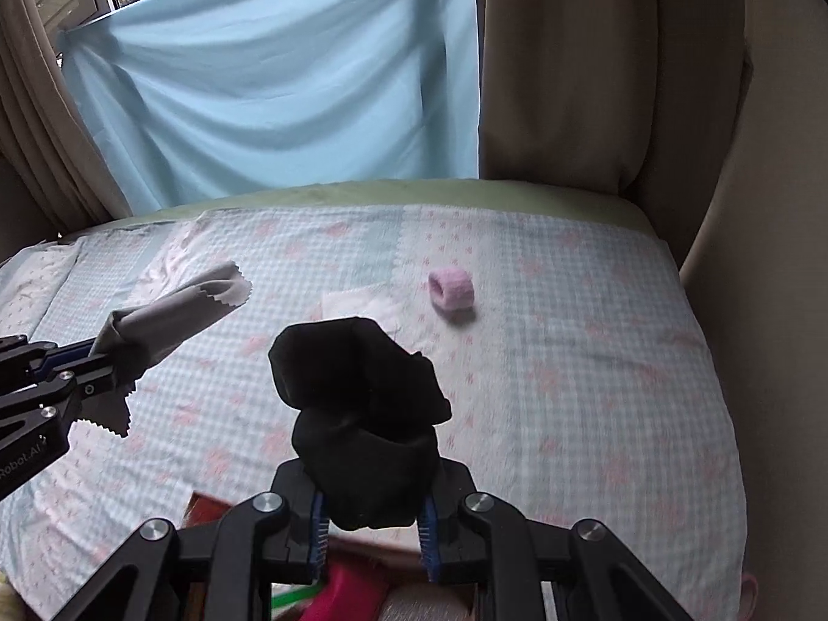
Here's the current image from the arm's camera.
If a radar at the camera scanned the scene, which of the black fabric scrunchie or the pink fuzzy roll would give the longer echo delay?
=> the pink fuzzy roll
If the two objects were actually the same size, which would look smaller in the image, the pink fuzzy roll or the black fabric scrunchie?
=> the pink fuzzy roll
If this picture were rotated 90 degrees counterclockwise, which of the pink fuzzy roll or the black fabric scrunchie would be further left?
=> the pink fuzzy roll
